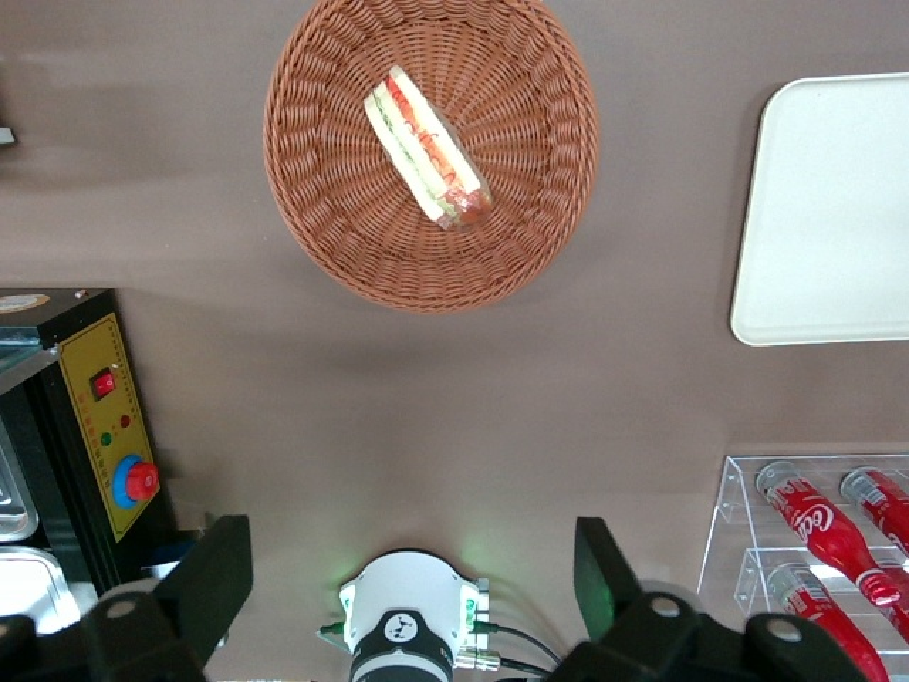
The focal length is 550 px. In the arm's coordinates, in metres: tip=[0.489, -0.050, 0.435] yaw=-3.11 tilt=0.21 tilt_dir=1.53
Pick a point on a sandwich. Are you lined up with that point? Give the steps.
Sandwich: at (426, 149)
Going straight down, the gripper lands at: (449, 246)
Error right in the image: about -0.015 m
Error up in the image: about 0.096 m
Image right, in the arm's axes = (cos(yaw), sin(yaw)) = (cos(-3.11), sin(-3.11)) = (-1.000, -0.032)
Image up, in the arm's axes = (-sin(yaw), cos(yaw)) = (0.032, -1.000)
Move = error right * image right + error up * image up = -0.015 * (-1.000, -0.032) + 0.096 * (0.032, -1.000) = (0.018, -0.096) m
Target = tip + move = (0.489, -0.050) + (0.018, -0.096) = (0.507, -0.146) m
Length of the move = sqrt(0.018^2 + (-0.096)^2) = 0.098 m
Lined up (within 0.02 m)? 0.098 >= 0.02, so no
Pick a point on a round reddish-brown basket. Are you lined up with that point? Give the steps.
Round reddish-brown basket: at (327, 213)
Going straight down, the gripper lands at: (449, 246)
Error right in the image: about -0.118 m
Error up in the image: about 0.036 m
Image right, in the arm's axes = (cos(yaw), sin(yaw)) = (cos(-3.11), sin(-3.11)) = (-1.000, -0.032)
Image up, in the arm's axes = (-sin(yaw), cos(yaw)) = (0.032, -1.000)
Move = error right * image right + error up * image up = -0.118 * (-1.000, -0.032) + 0.036 * (0.032, -1.000) = (0.119, -0.032) m
Target = tip + move = (0.489, -0.050) + (0.119, -0.032) = (0.608, -0.082) m
Length of the move = sqrt(0.119^2 + (-0.032)^2) = 0.123 m
Lined up (within 0.02 m)? 0.123 >= 0.02, so no
